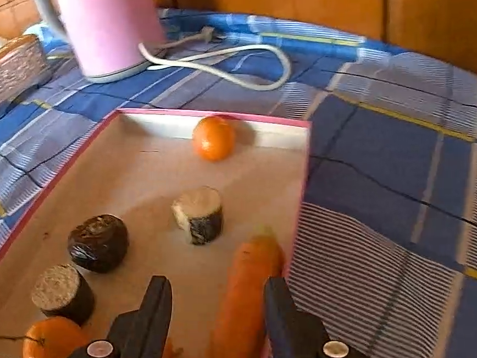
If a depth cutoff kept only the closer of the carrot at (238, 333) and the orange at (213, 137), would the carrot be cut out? no
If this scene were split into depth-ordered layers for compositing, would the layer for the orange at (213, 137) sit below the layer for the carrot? yes
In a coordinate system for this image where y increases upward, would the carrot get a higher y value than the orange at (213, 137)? no
